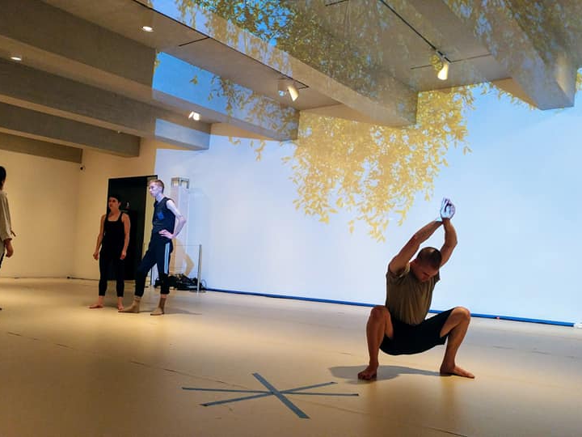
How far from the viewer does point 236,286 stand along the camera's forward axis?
30.8 ft

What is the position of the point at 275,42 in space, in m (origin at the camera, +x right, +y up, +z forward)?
(-0.16, 1.80, 5.40)

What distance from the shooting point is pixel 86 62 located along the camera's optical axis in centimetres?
575

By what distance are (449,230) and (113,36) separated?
192 inches

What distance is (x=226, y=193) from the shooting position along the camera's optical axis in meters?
9.67

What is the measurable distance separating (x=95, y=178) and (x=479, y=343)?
912cm

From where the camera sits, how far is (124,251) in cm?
536

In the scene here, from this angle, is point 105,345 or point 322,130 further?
point 322,130

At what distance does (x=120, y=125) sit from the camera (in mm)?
8311

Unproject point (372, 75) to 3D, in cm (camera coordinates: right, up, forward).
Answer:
(105, 187, 700)

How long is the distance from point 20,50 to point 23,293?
11.1 feet

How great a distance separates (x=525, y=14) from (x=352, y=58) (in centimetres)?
205

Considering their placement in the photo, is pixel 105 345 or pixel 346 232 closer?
pixel 105 345

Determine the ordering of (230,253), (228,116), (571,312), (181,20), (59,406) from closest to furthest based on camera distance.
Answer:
(59,406) → (181,20) → (571,312) → (228,116) → (230,253)

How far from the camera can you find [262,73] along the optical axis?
741 centimetres

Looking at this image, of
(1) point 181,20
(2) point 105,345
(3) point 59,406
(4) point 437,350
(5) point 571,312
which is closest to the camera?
(3) point 59,406

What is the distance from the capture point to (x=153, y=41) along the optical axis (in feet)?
21.0

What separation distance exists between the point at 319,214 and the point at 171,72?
324 centimetres

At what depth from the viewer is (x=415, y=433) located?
200 centimetres

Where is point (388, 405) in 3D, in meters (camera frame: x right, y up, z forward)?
(0.43, -0.83, 2.39)

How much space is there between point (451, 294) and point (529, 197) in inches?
64.7

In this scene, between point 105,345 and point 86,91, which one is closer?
point 105,345

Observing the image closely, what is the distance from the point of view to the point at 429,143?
25.5 feet
